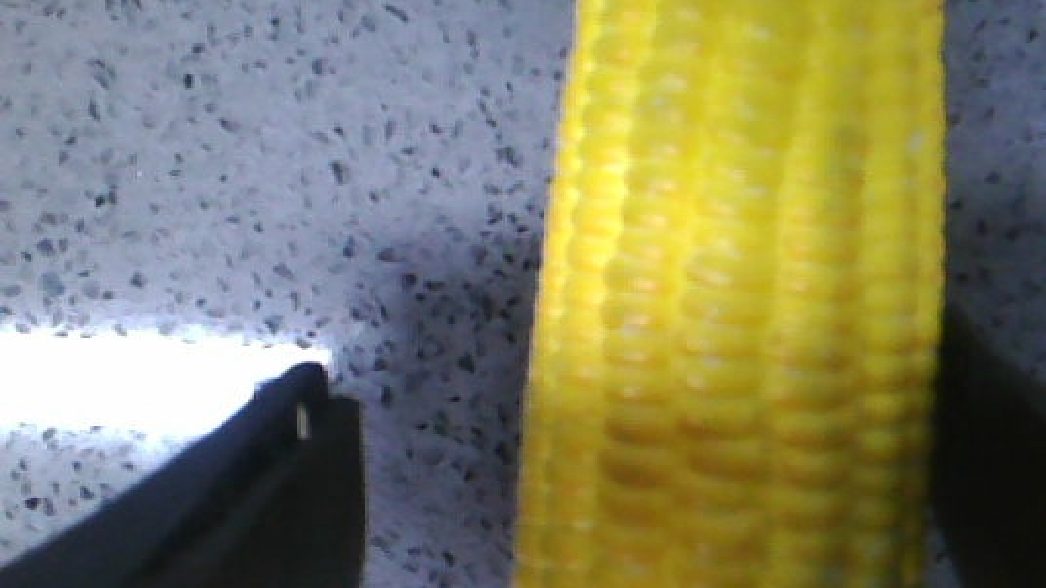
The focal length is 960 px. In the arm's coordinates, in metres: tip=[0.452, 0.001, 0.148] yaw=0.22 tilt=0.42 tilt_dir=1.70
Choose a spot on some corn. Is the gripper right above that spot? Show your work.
Corn: pixel (726, 452)
Spot straight below the gripper: (643, 424)
Gap right in the picture ≈ 0.007 m
Gap up in the picture ≈ 0.000 m
Picture right, in the arm's axes = (cos(yaw), sin(yaw)) = (cos(0.22), sin(0.22)) = (0.976, 0.218)
Picture up, in the arm's axes = (-sin(yaw), cos(yaw)) = (-0.218, 0.976)
Move = gap right · picture right + gap up · picture up = 0.007 · (0.976, 0.218) + 0.000 · (-0.218, 0.976) = (0.007, 0.002) m
Goal = tip + move = (0.452, 0.001) + (0.007, 0.002) = (0.459, 0.003) m
Distance to move = √(0.007² + 0.002²) = 0.007 m
Lined up (within 0.02 m)? 0.007 < 0.02, so yes
